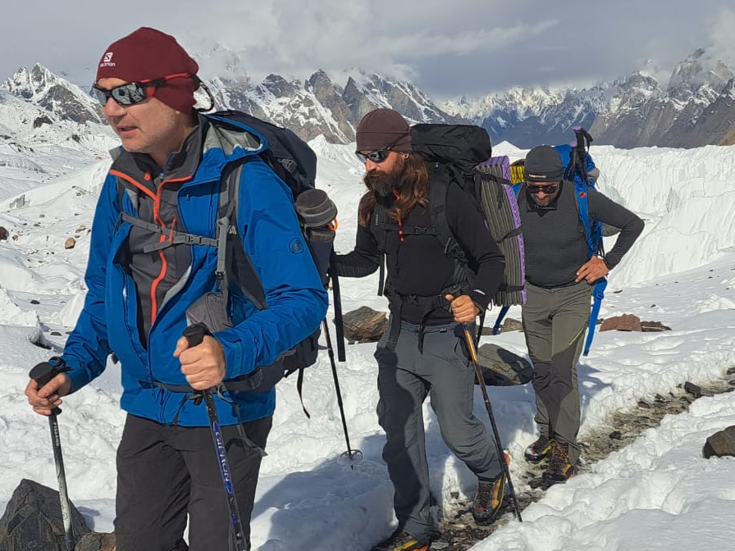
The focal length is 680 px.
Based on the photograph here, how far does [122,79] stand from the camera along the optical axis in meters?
3.08

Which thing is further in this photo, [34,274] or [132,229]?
[34,274]

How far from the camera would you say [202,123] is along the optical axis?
3322mm

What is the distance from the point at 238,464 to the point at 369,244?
250 centimetres

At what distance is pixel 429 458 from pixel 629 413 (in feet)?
9.88

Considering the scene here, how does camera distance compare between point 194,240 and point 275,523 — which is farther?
point 275,523

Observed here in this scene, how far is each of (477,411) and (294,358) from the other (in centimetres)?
470

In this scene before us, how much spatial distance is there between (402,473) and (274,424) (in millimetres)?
3180

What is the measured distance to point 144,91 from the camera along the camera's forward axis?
314cm

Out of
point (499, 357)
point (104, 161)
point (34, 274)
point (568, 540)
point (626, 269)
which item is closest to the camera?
point (568, 540)

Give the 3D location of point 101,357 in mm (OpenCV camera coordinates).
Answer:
(-1359, 428, 3733)

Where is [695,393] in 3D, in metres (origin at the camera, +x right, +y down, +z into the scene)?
(4.52, 1.64, 8.79)

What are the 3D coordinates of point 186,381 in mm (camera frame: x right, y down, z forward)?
(-797, 482, 3180)

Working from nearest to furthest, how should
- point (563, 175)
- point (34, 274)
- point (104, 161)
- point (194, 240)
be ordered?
point (194, 240) → point (563, 175) → point (34, 274) → point (104, 161)

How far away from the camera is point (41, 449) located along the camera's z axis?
7397mm

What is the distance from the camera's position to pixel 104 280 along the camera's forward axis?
362cm

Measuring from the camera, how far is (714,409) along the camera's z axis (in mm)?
7771

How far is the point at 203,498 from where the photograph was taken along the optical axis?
329cm

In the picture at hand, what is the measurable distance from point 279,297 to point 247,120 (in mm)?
937

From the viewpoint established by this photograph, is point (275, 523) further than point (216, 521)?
Yes

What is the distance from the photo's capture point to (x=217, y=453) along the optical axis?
3.19 m

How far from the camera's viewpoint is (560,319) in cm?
661

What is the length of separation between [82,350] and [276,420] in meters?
4.72
